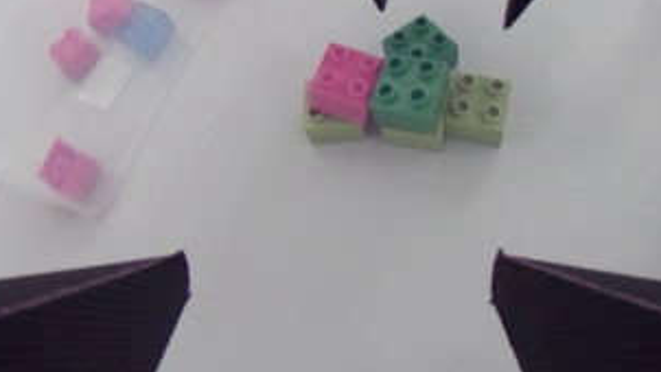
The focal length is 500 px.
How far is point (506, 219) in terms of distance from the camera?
0.790 feet

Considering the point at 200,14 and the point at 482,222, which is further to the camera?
the point at 200,14

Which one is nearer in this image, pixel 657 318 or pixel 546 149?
pixel 657 318

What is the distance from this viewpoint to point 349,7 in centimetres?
31.2

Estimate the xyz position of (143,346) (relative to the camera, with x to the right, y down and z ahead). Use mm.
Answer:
(-35, 31, 87)

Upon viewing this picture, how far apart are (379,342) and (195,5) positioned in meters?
0.24

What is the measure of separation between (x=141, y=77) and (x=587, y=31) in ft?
0.92

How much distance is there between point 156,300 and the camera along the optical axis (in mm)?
93

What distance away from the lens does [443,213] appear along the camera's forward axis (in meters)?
0.25

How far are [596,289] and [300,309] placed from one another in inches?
7.68

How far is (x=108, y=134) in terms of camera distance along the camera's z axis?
0.909 feet

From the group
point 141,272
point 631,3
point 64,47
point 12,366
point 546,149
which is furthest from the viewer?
point 631,3

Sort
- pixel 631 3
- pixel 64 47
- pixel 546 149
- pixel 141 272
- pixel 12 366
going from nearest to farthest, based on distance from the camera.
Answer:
pixel 12 366
pixel 141 272
pixel 64 47
pixel 546 149
pixel 631 3

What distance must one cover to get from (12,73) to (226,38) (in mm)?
164

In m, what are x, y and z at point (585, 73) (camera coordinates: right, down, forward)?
(0.150, -0.064, 0.259)

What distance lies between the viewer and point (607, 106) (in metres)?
0.25

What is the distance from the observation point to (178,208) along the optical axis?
11.12 inches

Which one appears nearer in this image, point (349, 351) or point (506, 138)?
point (349, 351)

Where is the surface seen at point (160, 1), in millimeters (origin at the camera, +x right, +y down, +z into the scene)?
(-104, -110, 273)

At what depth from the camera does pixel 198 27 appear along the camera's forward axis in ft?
1.08

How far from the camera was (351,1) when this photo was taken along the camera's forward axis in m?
0.31

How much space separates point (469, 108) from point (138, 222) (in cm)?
20.1

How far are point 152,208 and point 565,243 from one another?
0.764 feet
